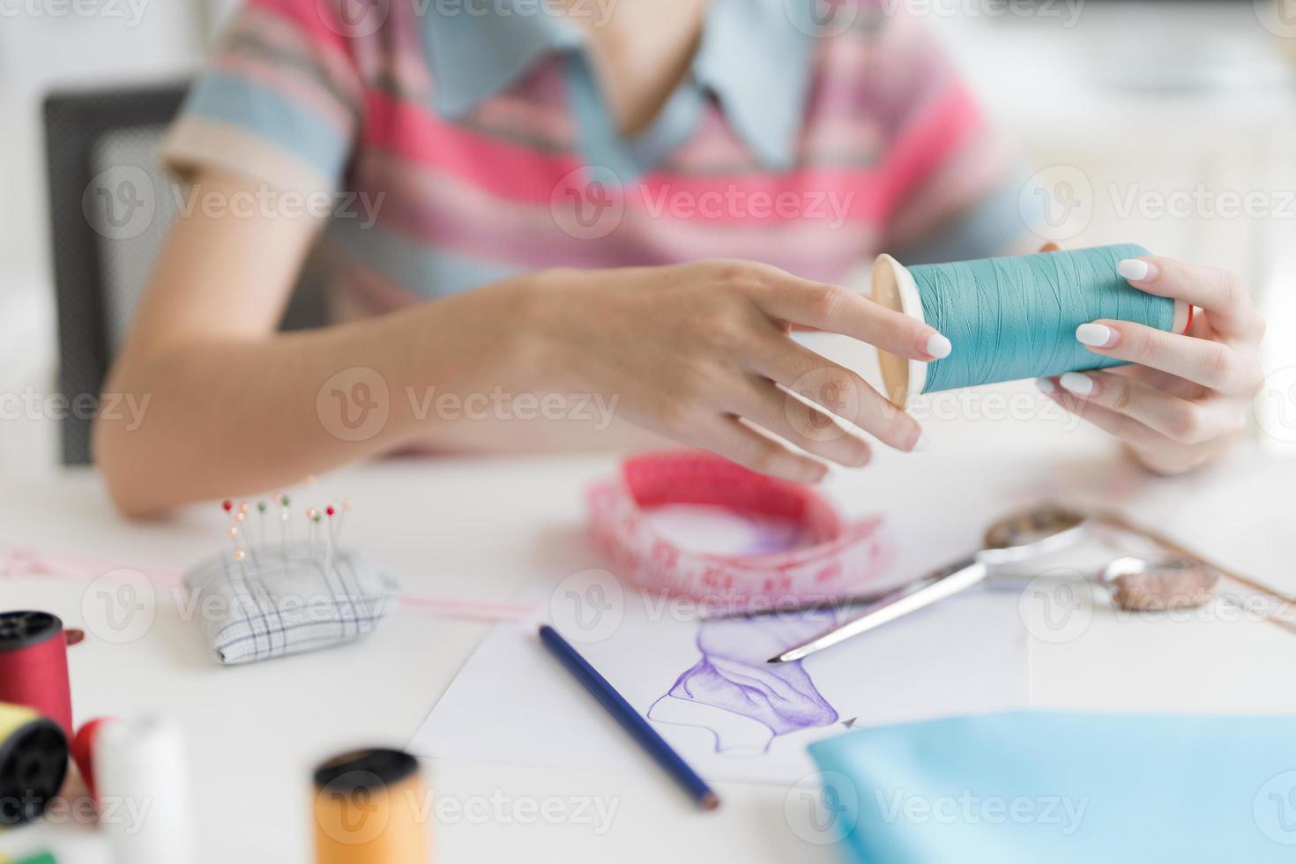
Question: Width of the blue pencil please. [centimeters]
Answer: 0.8 centimeters.

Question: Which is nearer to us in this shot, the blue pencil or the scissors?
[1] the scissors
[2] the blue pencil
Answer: [2] the blue pencil

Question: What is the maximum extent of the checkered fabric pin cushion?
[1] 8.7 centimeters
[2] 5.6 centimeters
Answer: [1] 8.7 centimeters

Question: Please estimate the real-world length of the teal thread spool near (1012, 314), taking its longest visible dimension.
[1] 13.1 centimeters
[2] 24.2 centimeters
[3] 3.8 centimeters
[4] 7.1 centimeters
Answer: [1] 13.1 centimeters

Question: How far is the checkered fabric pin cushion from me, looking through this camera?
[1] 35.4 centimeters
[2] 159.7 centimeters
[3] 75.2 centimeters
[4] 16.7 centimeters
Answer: [3] 75.2 centimeters

